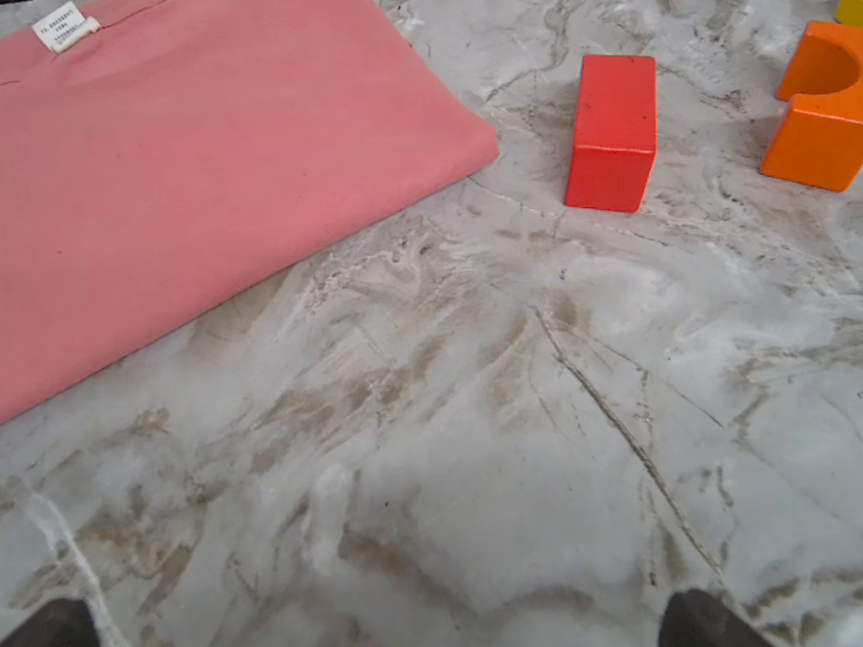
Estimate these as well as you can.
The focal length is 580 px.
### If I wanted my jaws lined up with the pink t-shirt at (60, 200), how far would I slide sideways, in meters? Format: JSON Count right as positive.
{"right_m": -0.145}

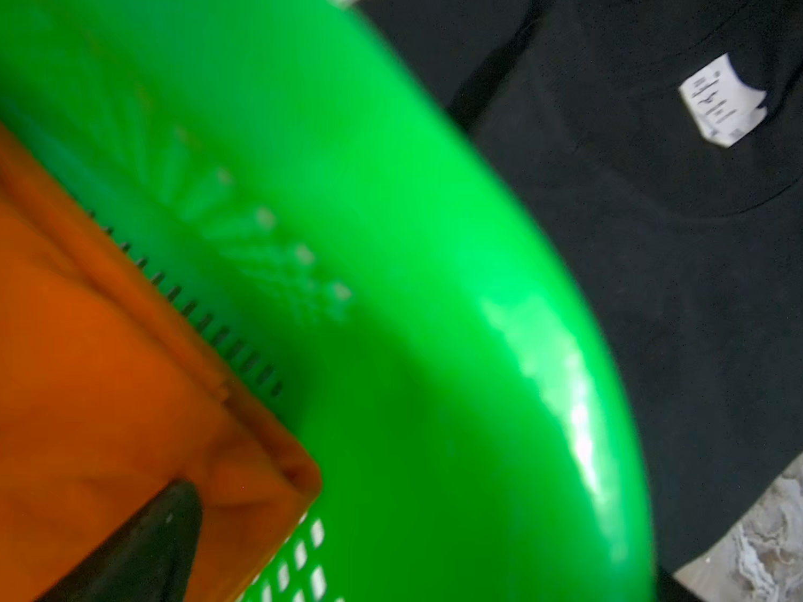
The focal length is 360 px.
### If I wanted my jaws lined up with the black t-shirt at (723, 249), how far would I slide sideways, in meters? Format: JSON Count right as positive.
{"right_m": 0.147}

